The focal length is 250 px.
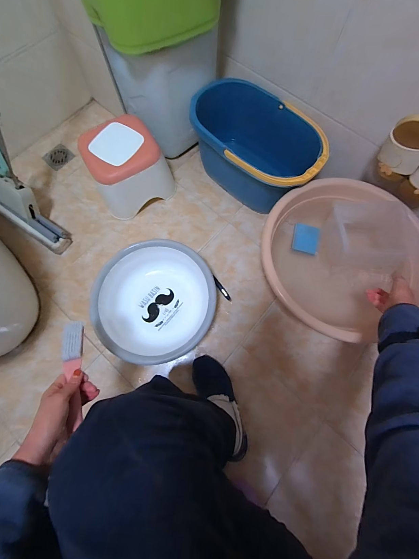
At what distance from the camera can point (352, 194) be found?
695 millimetres

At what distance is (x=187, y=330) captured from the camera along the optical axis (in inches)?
31.64

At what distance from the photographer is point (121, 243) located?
2.777ft

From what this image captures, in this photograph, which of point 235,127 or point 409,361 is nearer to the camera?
point 409,361

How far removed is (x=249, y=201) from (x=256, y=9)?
0.510m

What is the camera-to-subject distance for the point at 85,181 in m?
0.922

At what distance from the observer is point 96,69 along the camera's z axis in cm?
89.9

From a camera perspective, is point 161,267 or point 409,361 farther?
point 161,267

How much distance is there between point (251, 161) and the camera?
3.015 feet

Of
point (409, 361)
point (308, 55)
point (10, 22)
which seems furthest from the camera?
point (10, 22)

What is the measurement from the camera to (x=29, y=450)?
0.372m

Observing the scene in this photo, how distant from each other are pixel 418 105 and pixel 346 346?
2.095ft

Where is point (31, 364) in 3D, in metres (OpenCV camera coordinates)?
(-0.520, 0.240, 0.754)

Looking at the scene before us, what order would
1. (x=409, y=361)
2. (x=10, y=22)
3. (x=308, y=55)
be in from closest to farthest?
(x=409, y=361) → (x=308, y=55) → (x=10, y=22)

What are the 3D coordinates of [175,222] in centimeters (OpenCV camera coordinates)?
(-12.4, -21.1, 88.8)

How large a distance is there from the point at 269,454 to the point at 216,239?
64.4 cm

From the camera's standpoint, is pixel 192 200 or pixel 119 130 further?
pixel 192 200

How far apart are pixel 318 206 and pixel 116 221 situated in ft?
2.232

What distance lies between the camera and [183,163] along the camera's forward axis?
943 mm

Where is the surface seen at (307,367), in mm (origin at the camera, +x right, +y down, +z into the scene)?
(291, 254, 775)

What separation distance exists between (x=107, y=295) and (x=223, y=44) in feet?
2.779

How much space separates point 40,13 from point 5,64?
19.5 centimetres

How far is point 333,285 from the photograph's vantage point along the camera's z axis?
76.9cm
